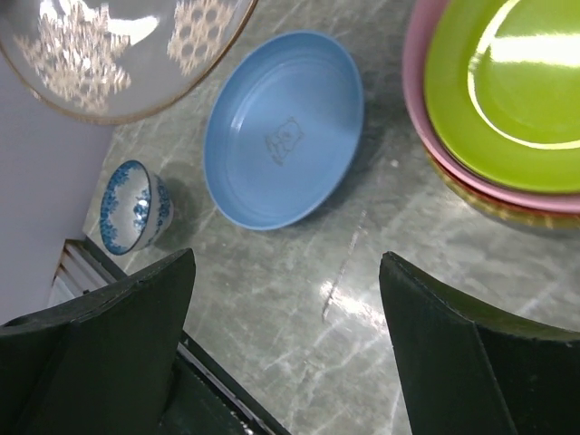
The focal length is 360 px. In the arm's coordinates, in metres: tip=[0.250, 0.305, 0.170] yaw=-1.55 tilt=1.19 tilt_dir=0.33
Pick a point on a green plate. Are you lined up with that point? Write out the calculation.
Green plate: pixel (507, 82)
Going straight down, the gripper lands at: (418, 274)
Offset right in the image ≈ 0.078 m
Offset up in the image ≈ 0.110 m
Image right, in the arm's axes = (cos(yaw), sin(yaw)) = (cos(-1.55), sin(-1.55)) = (0.021, -1.000)
Image up, in the arm's axes = (-sin(yaw), cos(yaw)) = (1.000, 0.021)
Move = offset right × image right + offset up × image up = 0.078 × (0.021, -1.000) + 0.110 × (1.000, 0.021) = (0.112, -0.076) m
Target = tip + move = (0.250, 0.305) + (0.112, -0.076) = (0.362, 0.229) m
Length of the move = √(0.112² + (-0.076)²) = 0.135 m
Lined up (within 0.02 m)? 0.135 ≥ 0.02, so no
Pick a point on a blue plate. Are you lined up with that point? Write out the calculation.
Blue plate: pixel (281, 126)
Going straight down, the gripper lands at: (418, 274)
Offset right in the image ≈ -0.129 m
Offset up in the image ≈ 0.157 m
Image right, in the arm's axes = (cos(yaw), sin(yaw)) = (cos(-1.55), sin(-1.55)) = (0.021, -1.000)
Image up, in the arm's axes = (-sin(yaw), cos(yaw)) = (1.000, 0.021)
Move = offset right × image right + offset up × image up = -0.129 × (0.021, -1.000) + 0.157 × (1.000, 0.021) = (0.154, 0.132) m
Target = tip + move = (0.250, 0.305) + (0.154, 0.132) = (0.404, 0.437) m
Length of the move = √(0.154² + 0.132²) = 0.203 m
Lined up (within 0.02 m)? 0.203 ≥ 0.02, so no
